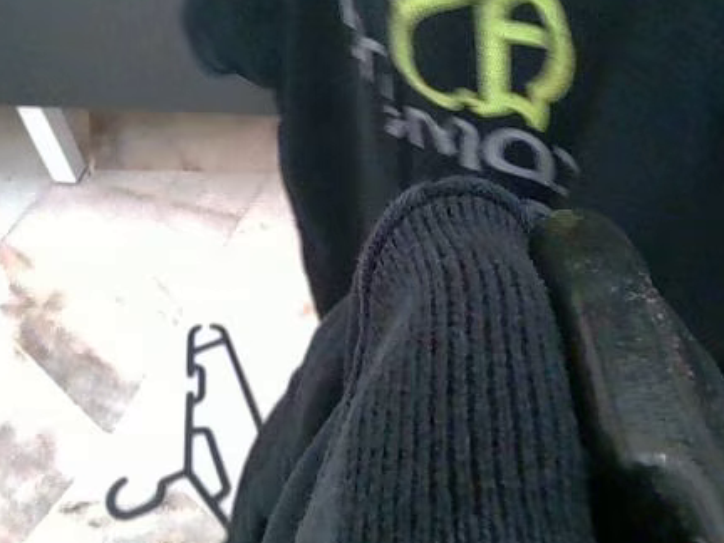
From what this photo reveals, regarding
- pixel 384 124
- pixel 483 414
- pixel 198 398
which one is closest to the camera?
pixel 483 414

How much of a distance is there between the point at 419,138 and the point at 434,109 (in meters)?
0.018

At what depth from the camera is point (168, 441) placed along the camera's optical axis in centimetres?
82.1

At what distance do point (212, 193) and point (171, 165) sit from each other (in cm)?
9.4

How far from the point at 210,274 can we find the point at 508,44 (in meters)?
0.807

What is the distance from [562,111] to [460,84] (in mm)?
48

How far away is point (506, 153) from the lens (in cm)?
23.2

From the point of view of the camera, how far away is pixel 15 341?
907 mm

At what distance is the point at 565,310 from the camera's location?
2.64 inches

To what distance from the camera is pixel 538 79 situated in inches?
8.12

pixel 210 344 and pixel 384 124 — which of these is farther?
pixel 210 344

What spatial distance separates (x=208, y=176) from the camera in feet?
3.547

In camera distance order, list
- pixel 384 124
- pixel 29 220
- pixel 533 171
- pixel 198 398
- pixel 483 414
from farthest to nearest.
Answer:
pixel 29 220
pixel 198 398
pixel 384 124
pixel 533 171
pixel 483 414

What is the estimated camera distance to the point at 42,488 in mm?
792

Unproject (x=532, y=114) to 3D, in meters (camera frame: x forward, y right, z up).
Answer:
(0.215, 0.055, 0.051)

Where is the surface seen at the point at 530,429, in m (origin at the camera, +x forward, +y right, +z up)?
(0.055, 0.014, -0.013)

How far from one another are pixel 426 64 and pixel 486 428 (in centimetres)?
21.4

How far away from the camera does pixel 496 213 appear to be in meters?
0.082

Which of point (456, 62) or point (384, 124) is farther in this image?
point (384, 124)

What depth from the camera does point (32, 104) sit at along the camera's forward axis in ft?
2.797

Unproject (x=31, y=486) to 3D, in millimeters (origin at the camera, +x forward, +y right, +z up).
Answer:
(794, -373, -243)

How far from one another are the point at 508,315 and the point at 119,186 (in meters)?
1.082

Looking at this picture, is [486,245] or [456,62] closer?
[486,245]
